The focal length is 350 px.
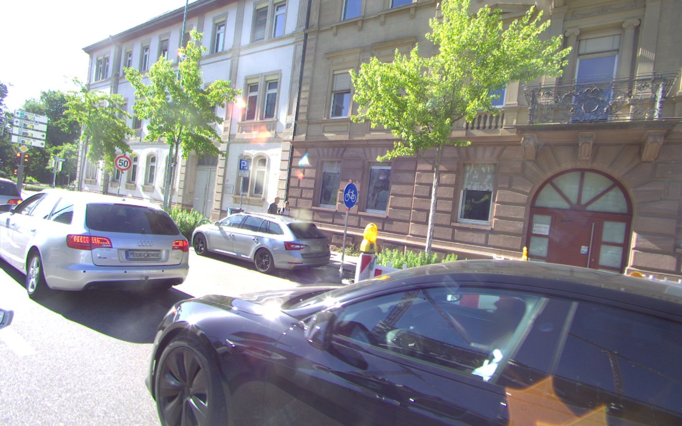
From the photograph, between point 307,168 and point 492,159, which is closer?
point 492,159

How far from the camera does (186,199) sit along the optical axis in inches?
806

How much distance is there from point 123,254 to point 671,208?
38.1 ft

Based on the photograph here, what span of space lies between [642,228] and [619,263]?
1247mm

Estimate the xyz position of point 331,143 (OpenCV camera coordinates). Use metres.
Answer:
(-0.44, -3.12, 14.39)

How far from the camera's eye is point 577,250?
10.2m

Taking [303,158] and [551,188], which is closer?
[551,188]

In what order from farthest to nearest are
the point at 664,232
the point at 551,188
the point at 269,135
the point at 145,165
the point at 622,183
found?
1. the point at 145,165
2. the point at 269,135
3. the point at 551,188
4. the point at 622,183
5. the point at 664,232

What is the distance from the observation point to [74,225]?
4408mm

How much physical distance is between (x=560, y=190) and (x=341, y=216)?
295 inches

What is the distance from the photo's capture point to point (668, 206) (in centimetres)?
857

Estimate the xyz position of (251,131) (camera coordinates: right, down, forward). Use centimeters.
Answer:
(-458, -441, 1758)

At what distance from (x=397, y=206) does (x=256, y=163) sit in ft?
26.7

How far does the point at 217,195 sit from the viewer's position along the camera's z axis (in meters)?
18.6

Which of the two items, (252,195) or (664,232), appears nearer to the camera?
(664,232)

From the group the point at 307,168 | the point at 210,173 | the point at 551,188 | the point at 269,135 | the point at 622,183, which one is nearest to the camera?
the point at 622,183

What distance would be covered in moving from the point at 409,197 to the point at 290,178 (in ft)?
19.1

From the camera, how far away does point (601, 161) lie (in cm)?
937

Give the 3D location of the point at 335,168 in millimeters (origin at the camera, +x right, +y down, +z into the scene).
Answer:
(-302, -2156, 14598)

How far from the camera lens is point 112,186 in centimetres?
2583

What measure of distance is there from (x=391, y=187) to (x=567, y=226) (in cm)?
566

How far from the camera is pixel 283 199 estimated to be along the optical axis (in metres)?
15.9

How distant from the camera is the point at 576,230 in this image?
10236 millimetres
